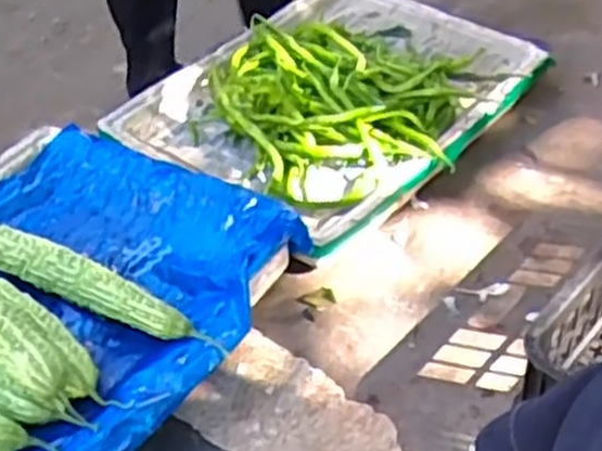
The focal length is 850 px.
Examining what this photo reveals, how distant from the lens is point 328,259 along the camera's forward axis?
1069 millimetres

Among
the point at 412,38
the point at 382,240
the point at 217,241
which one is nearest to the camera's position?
the point at 217,241

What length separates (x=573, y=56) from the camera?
4.805ft

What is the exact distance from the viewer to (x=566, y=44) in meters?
1.502

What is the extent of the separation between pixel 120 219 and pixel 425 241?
0.403m

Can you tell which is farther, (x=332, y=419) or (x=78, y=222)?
(x=78, y=222)

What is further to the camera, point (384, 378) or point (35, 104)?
point (35, 104)

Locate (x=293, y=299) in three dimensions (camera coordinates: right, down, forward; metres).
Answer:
(-0.009, 0.093, 1.072)

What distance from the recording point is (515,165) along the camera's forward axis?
1261mm

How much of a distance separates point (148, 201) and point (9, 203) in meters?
0.193

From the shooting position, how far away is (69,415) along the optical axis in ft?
2.948

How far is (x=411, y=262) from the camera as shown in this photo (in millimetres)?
1108

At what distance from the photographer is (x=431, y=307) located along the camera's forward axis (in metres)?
1.055

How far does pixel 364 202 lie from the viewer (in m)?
1.132

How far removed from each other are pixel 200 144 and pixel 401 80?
1.016 ft

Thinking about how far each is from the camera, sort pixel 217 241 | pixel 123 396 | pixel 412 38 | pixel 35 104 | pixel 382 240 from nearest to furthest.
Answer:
pixel 123 396, pixel 217 241, pixel 382 240, pixel 412 38, pixel 35 104

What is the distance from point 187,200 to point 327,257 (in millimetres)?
191

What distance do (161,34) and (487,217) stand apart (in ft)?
4.339

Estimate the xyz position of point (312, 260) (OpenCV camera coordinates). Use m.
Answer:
(0.015, 0.044, 1.075)

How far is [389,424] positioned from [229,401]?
0.592ft

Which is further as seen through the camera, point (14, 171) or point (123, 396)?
point (14, 171)

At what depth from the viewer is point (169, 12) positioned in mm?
2465

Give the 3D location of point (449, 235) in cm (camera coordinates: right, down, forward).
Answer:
(20.2, 1.4, 115.7)
